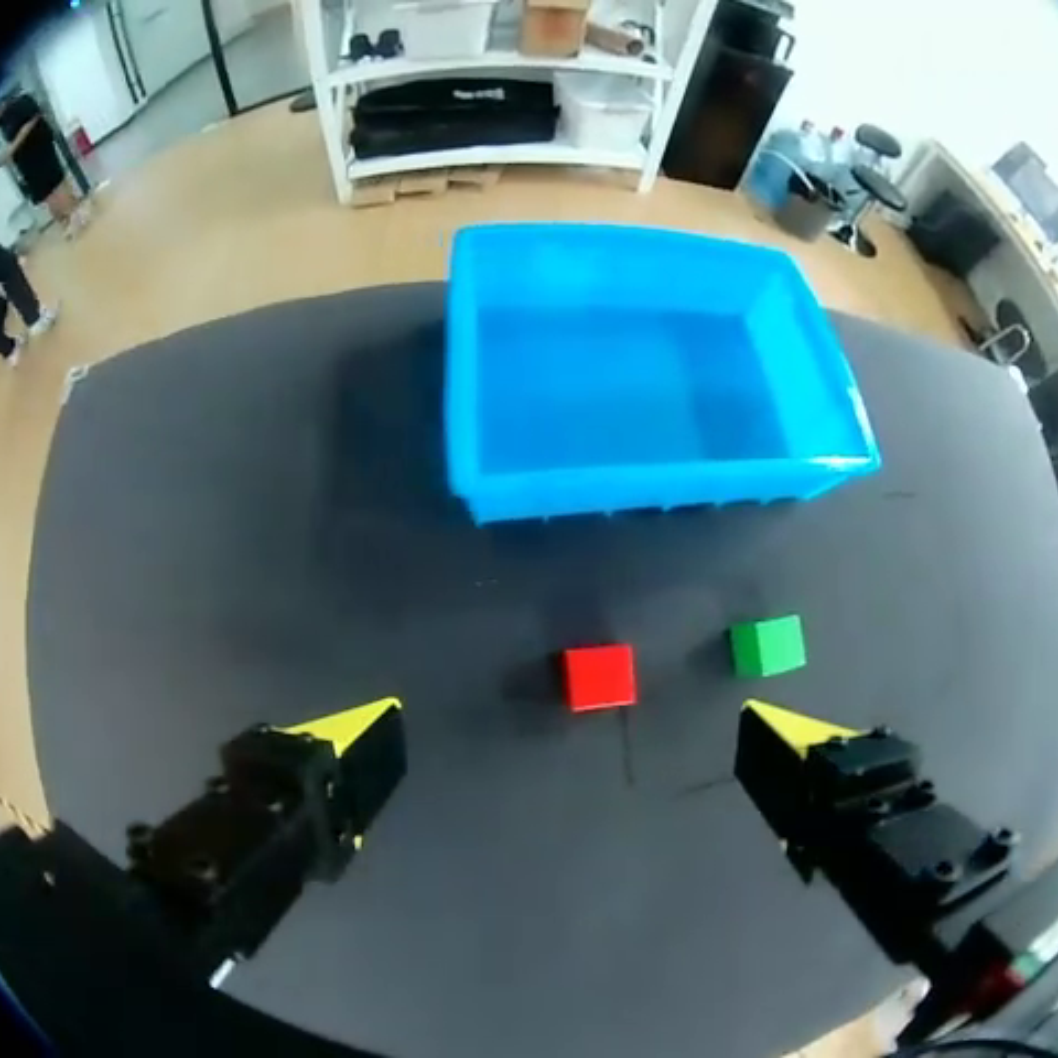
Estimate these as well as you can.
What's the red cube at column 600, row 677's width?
About 3.1 cm.

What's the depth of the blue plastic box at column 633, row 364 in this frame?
About 28.7 cm.

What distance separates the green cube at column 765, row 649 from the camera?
About 22.4 cm.

